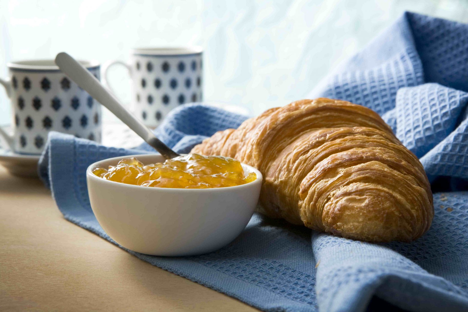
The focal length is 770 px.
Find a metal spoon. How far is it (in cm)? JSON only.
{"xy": [109, 101], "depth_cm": 48.5}
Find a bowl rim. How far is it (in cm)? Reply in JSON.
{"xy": [166, 189], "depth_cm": 39.9}
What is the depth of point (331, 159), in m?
0.426
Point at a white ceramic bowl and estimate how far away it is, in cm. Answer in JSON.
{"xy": [170, 213], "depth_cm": 40.3}
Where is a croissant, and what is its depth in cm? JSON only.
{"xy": [332, 169], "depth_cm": 42.3}
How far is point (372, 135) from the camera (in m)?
0.449
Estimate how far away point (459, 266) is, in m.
0.410
